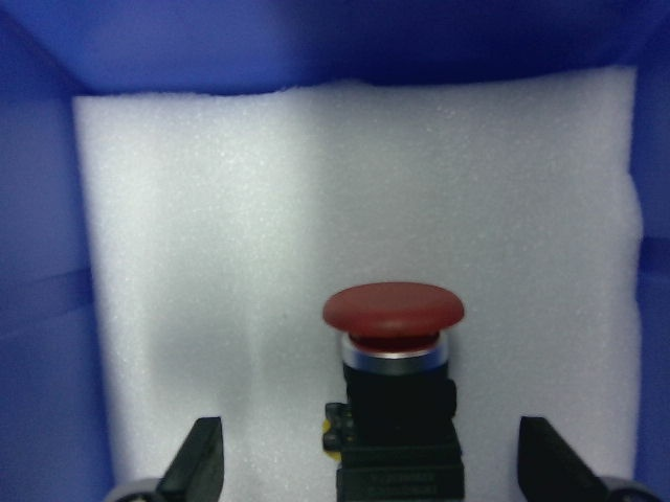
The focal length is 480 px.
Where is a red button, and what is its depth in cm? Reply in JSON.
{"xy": [382, 309], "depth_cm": 14.6}
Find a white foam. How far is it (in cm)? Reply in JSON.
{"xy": [241, 208], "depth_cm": 17.2}
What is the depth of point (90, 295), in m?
0.174
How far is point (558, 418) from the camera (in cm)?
17.6
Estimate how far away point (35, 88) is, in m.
0.150
